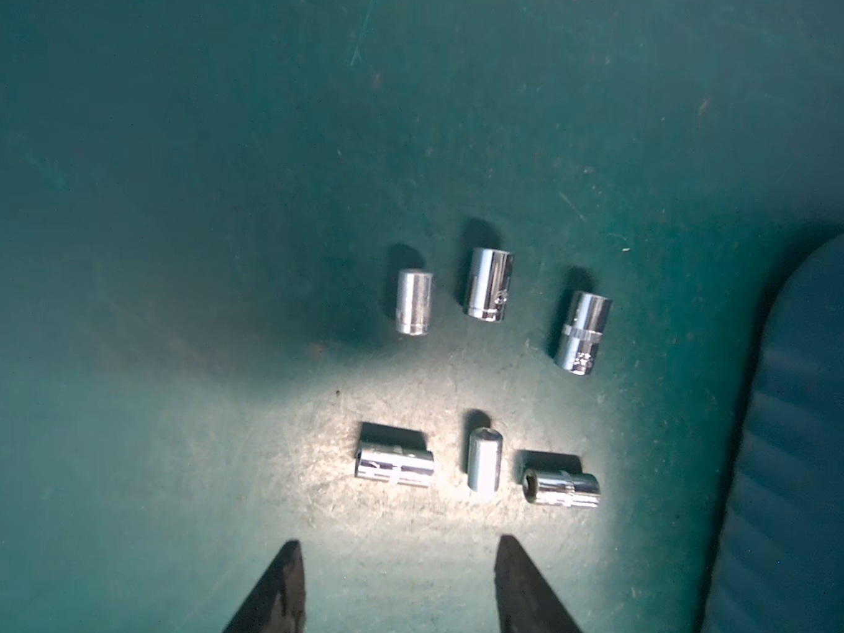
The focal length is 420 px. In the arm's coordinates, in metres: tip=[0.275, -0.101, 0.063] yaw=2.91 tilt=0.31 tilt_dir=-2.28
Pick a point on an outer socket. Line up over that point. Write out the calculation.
Outer socket: at (491, 268)
Spot straight below the gripper: (381, 419)
Offset right in the image ≈ 0.034 m
Offset up in the image ≈ 0.049 m
Image right, in the arm's axes = (cos(yaw), sin(yaw)) = (cos(2.91), sin(2.91)) = (-0.973, 0.230)
Image up, in the arm's axes = (-sin(yaw), cos(yaw)) = (-0.230, -0.973)
Move = offset right × image right + offset up × image up = 0.034 × (-0.973, 0.230) + 0.049 × (-0.230, -0.973) = (-0.044, -0.040) m
Goal = tip + move = (0.275, -0.101) + (-0.044, -0.040) = (0.231, -0.141) m
Distance to move = √((-0.044)² + (-0.040)²) = 0.059 m
Lined up before moving (within 0.02 m)? 0.059 ≥ 0.02, so no
